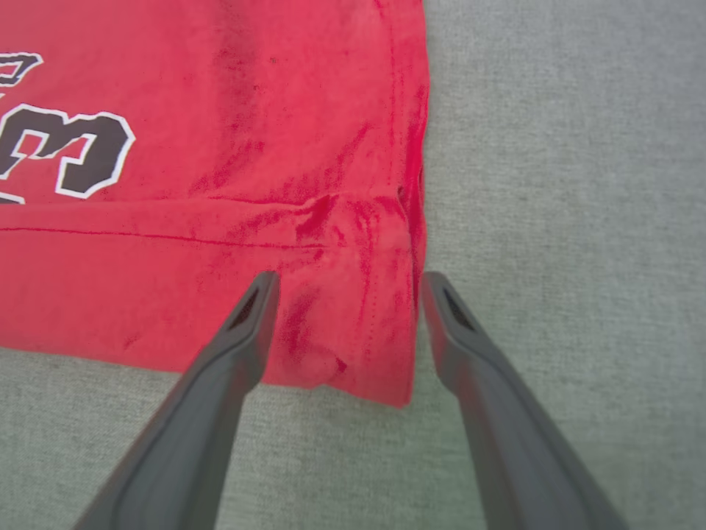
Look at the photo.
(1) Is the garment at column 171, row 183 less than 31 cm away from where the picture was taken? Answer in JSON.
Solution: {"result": true}
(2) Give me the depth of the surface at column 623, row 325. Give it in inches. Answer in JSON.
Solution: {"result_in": 5.1}
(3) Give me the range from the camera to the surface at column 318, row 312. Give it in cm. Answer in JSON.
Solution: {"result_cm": 13.6}
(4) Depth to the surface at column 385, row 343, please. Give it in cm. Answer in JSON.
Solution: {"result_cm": 12.9}
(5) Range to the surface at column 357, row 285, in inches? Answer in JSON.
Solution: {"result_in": 5.4}
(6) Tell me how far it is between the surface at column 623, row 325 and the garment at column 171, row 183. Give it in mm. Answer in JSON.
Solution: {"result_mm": 189}
